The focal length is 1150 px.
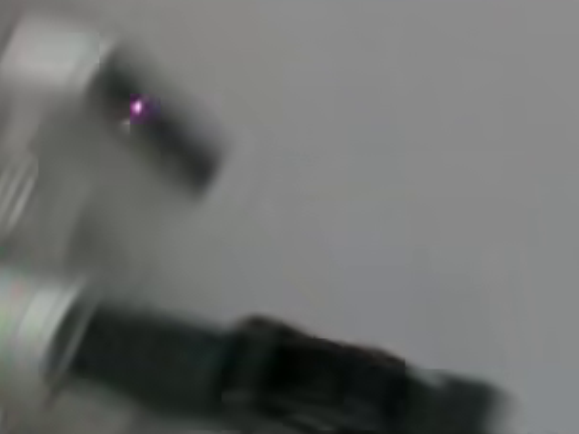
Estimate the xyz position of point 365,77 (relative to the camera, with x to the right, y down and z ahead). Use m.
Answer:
(0.050, -0.091, 0.755)

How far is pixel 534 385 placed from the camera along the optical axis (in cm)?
68.3

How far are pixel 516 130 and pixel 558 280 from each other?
0.089m

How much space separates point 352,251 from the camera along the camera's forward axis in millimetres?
809

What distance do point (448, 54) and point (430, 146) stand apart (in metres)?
0.062

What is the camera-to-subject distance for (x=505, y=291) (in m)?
0.685

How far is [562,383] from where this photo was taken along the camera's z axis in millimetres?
662

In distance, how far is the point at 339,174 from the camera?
803 mm

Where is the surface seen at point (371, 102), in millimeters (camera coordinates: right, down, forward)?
(54, -75, 756)

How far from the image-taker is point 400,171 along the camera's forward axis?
29.38 inches

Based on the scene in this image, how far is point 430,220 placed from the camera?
73.1cm

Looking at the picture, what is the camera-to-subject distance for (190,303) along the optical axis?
3.385ft

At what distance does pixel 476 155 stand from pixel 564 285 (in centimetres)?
9.7

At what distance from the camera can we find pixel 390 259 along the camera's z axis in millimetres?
774

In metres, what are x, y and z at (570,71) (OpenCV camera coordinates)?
(0.150, -0.078, 0.608)
